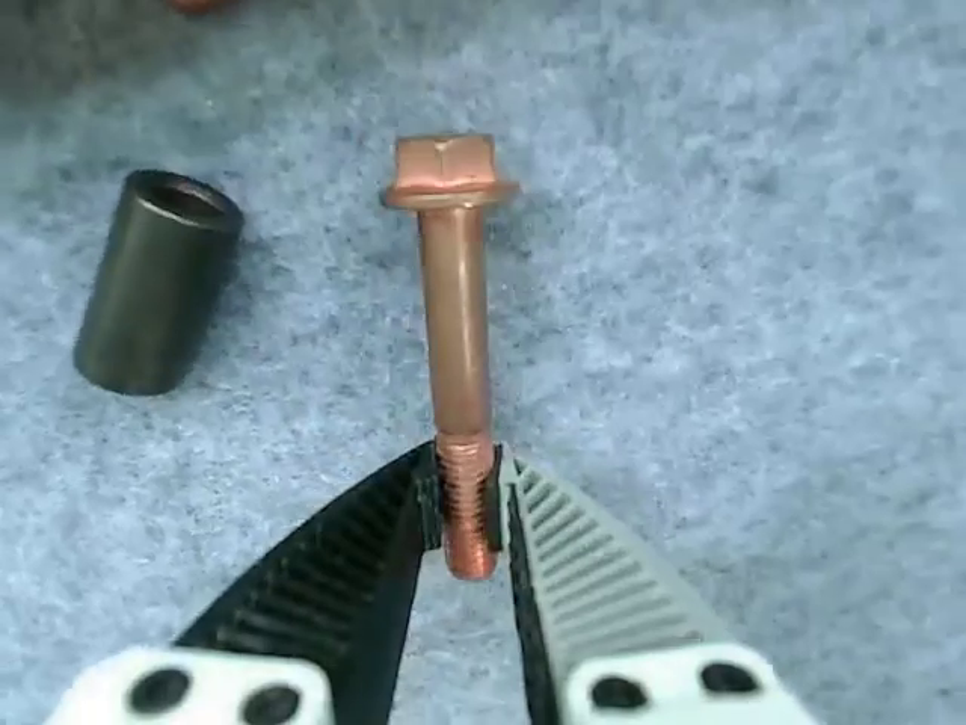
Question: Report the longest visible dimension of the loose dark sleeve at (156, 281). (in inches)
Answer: 1.5 in

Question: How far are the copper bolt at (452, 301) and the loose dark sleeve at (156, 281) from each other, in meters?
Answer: 0.045 m

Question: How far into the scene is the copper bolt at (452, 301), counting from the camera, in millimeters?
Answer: 103 mm

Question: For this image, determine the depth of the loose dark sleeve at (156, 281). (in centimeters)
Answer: 10.4 cm

